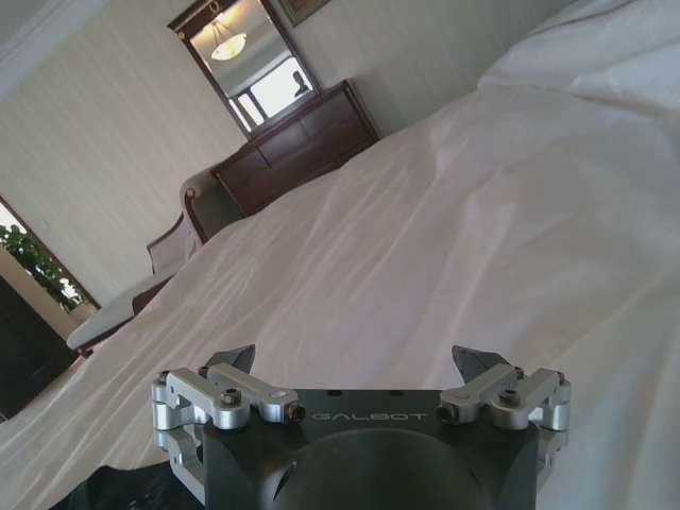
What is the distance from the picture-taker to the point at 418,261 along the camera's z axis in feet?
1.462

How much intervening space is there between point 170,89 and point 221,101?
443 millimetres

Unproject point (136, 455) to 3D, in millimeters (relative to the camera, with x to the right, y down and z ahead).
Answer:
(-204, 202, 424)

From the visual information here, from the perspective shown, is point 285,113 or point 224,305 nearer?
point 224,305

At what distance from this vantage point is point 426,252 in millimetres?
453

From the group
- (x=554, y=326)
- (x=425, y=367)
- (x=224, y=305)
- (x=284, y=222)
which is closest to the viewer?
(x=554, y=326)

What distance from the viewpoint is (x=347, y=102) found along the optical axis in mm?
2716

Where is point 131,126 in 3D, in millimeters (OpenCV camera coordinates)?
(-1690, -1095, 3422)

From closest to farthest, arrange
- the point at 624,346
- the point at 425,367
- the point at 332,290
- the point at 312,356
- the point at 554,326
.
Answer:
the point at 624,346 → the point at 554,326 → the point at 425,367 → the point at 312,356 → the point at 332,290

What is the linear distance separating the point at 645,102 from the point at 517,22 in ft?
9.478

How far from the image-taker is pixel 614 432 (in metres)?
0.186

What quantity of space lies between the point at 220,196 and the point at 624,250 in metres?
3.141

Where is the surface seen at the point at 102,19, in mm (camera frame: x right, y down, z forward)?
(-1754, -1807, 3102)

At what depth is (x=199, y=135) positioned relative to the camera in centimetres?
339.6

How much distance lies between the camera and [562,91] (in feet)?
2.197

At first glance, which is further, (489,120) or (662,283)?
(489,120)

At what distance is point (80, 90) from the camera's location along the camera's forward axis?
334.3cm

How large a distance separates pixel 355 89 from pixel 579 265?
3109 millimetres

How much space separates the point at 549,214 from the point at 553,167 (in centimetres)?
10.2

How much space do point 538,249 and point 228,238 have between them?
3.810 ft

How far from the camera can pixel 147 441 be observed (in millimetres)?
436

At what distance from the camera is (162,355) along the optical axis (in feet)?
2.197
